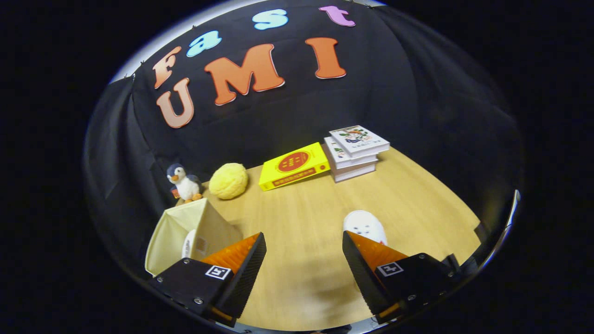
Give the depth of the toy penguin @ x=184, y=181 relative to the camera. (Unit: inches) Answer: 22.4 inches
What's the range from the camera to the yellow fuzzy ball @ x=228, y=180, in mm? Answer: 513 millimetres
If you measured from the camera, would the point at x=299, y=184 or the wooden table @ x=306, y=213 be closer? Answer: The wooden table @ x=306, y=213
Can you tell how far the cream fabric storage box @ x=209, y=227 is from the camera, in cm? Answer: 25.1 centimetres
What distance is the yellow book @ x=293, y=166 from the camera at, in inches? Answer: 21.0 inches
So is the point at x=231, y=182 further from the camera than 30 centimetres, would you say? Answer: Yes
